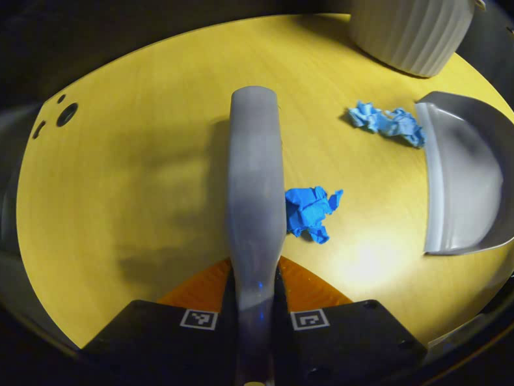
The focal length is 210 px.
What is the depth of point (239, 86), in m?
0.223
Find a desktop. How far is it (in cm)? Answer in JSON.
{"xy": [133, 187], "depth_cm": 17.3}
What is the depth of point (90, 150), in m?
0.197
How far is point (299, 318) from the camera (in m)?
0.063
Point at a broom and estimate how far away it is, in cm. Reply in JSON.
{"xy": [256, 181], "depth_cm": 11.6}
